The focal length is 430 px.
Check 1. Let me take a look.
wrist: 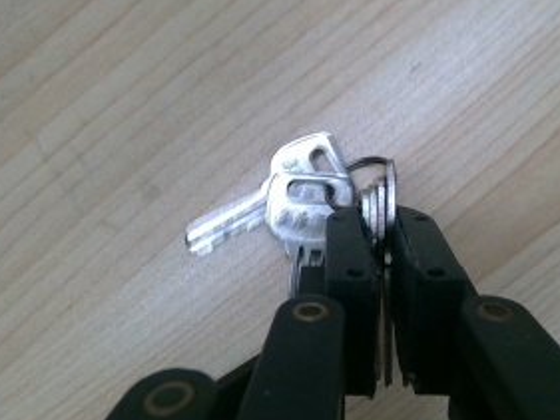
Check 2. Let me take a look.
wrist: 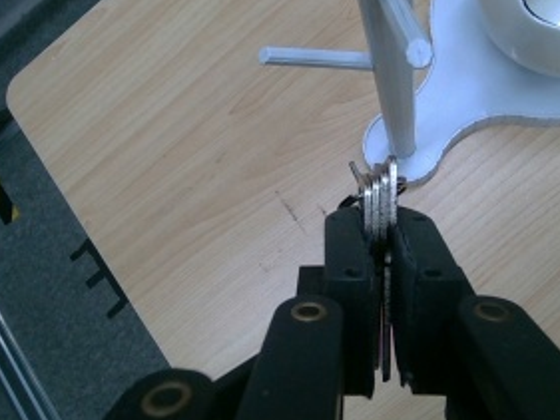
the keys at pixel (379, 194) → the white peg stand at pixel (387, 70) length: 11 centimeters
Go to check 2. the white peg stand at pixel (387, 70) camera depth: 19 centimeters
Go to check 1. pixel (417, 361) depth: 8 centimeters
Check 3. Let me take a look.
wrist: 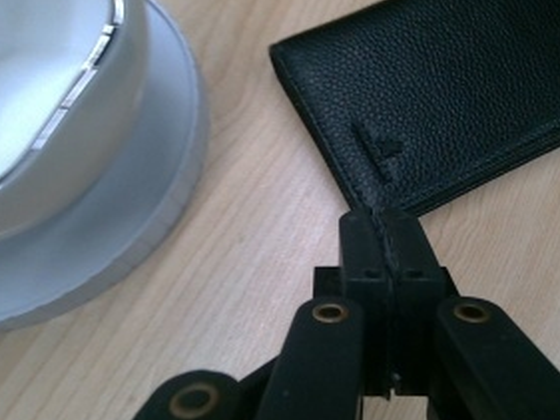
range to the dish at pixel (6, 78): 19 centimeters
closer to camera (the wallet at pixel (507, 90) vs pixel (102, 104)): pixel (102, 104)
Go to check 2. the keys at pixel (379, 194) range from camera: 10 centimeters
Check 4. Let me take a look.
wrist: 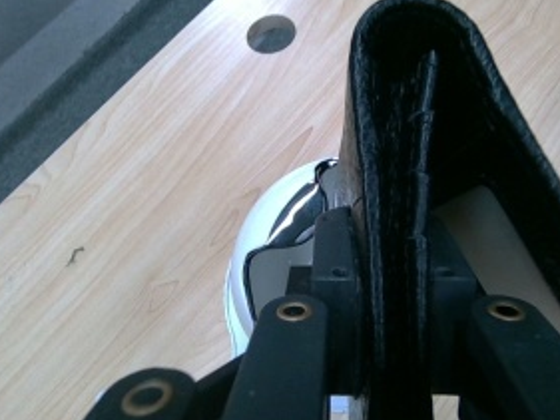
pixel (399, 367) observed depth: 8 centimeters
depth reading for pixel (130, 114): 43 centimeters
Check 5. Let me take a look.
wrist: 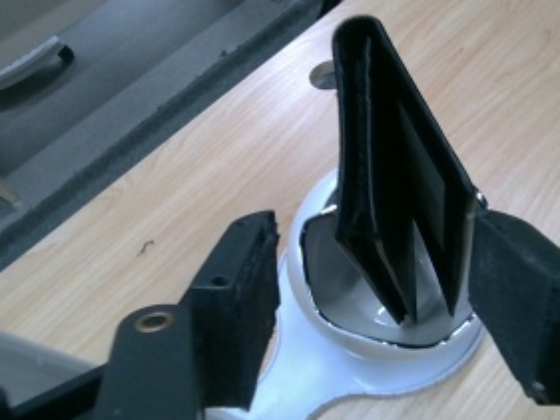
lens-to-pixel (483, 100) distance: 41 centimeters
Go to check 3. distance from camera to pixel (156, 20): 20 centimeters
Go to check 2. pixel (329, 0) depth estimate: 36 centimeters
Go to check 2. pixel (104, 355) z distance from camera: 105 centimeters
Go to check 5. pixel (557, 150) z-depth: 36 centimeters
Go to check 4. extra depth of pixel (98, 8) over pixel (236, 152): 99 centimeters
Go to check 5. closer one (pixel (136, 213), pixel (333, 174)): pixel (333, 174)
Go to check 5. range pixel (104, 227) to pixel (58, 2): 98 centimeters
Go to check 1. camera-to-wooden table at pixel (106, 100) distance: 14 centimeters
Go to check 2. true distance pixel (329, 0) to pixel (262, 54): 22 centimeters
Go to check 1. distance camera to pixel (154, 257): 13 centimeters
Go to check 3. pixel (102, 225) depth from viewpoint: 17 centimeters
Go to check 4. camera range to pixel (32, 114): 127 centimeters
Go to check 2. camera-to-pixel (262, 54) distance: 18 centimeters
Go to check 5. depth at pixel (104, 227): 45 centimeters
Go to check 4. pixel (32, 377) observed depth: 35 centimeters
